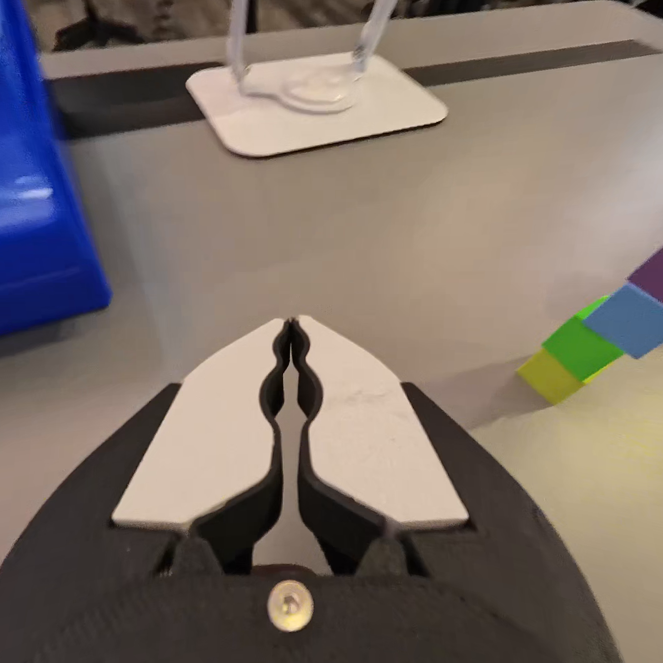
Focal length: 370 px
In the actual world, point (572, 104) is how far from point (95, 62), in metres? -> 0.508 metres
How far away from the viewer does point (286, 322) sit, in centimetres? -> 12.6 centimetres
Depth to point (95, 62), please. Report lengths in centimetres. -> 37.5 centimetres
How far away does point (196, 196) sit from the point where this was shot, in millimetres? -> 272 millimetres
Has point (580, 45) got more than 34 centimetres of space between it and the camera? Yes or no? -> Yes
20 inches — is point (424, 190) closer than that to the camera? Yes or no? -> Yes
